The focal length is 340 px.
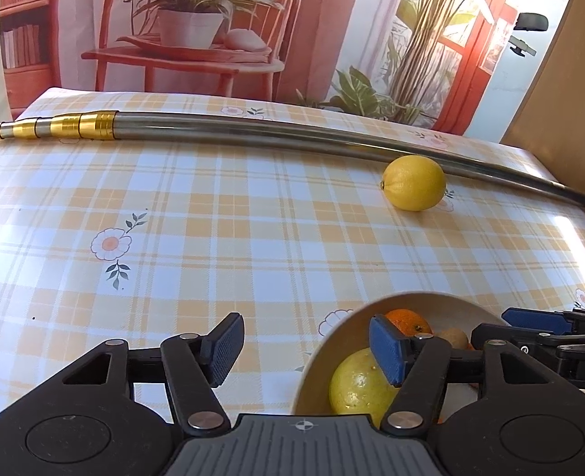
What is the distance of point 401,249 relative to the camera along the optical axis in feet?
0.907

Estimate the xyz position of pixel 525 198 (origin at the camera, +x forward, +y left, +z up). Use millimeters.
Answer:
(405, -336, 58)

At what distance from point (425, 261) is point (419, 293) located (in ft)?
0.242

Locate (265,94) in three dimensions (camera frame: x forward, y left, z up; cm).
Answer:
(71.2, 6.2, 32.2)

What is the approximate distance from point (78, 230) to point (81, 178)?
0.215 ft

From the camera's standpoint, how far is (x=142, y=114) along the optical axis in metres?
0.297

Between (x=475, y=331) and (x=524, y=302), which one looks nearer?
(x=475, y=331)

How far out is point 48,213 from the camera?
222 mm

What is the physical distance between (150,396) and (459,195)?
0.366 m

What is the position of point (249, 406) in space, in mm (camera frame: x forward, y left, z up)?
(166, 24, -91)

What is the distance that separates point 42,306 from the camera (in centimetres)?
17.2

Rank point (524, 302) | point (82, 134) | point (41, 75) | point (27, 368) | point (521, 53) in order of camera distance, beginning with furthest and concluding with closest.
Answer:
point (521, 53) → point (41, 75) → point (82, 134) → point (524, 302) → point (27, 368)

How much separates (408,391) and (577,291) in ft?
1.235

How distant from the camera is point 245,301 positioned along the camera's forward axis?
213 mm

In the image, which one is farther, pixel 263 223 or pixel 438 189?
pixel 438 189

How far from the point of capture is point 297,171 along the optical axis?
0.322 m

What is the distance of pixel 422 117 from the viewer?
29.41 inches

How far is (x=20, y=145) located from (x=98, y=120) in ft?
0.355

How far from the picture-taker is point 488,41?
1.953 feet

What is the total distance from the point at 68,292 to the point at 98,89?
672 mm

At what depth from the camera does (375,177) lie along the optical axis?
0.345 meters

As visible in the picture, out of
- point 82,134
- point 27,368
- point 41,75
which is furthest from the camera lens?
point 41,75

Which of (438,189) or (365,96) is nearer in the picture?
(438,189)
